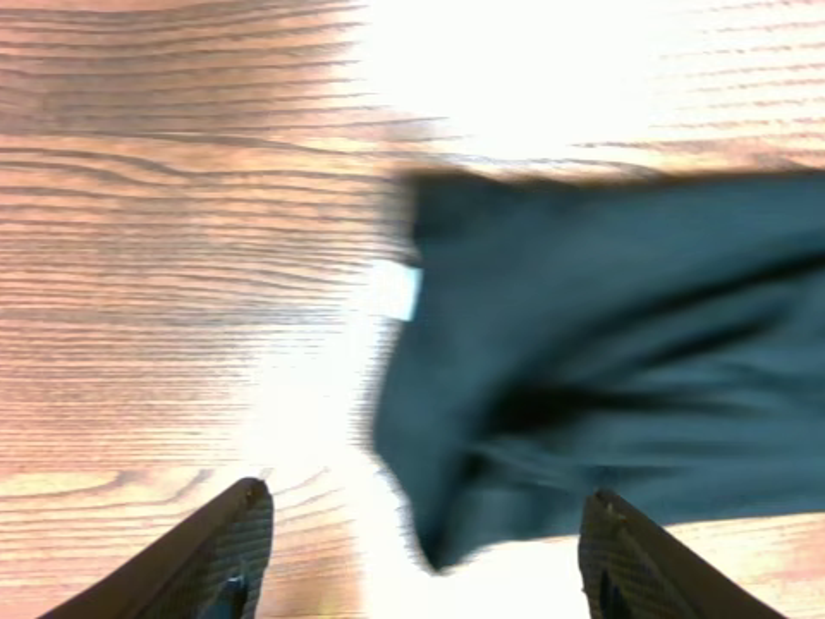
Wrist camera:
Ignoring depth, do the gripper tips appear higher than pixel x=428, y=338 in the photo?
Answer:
no
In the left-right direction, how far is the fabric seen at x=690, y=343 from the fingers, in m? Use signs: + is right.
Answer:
+0.126
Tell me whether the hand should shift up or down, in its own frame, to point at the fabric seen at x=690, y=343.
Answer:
down
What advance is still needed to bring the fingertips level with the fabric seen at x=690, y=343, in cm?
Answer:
16.5
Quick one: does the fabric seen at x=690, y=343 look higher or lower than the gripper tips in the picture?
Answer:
higher
